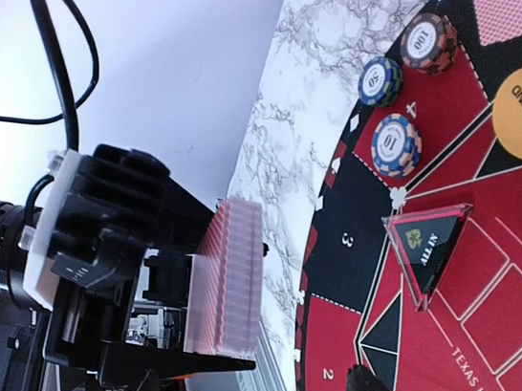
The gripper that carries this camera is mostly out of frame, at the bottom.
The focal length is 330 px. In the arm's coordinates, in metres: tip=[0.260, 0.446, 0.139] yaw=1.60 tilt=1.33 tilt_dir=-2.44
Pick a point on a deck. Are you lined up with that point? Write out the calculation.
Deck: pixel (229, 274)
Going straight down, the gripper lands at: (476, 350)
Gap right in the image ≈ -0.015 m
Gap up in the image ≈ 0.039 m
Image right, in the arm's axes = (cos(yaw), sin(yaw)) = (cos(1.60), sin(1.60)) = (-0.029, 1.000)
Image up, in the arm's axes = (-sin(yaw), cos(yaw)) = (-1.000, -0.029)
Move = gap right × image right + gap up × image up = -0.015 × (-0.029, 1.000) + 0.039 × (-1.000, -0.029) = (-0.039, -0.016) m
Goal = tip + move = (0.260, 0.446) + (-0.039, -0.016) = (0.221, 0.430) m
Distance to move = √((-0.039)² + (-0.016)²) = 0.042 m
Lined up (within 0.02 m)? 0.042 ≥ 0.02, so no
